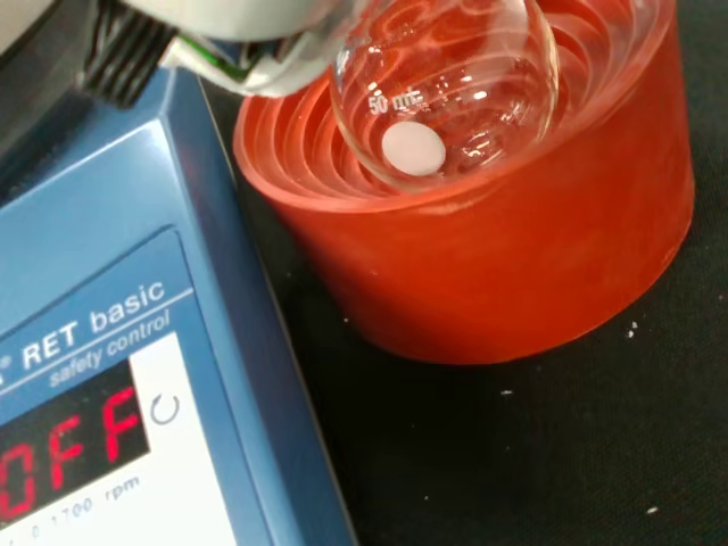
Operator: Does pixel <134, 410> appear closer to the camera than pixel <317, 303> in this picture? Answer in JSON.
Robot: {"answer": true}
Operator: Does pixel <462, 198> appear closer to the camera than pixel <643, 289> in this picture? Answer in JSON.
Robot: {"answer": true}
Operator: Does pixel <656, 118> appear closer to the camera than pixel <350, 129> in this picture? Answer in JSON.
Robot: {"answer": true}
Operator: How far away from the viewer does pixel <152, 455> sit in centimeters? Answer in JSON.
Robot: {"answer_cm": 10.2}
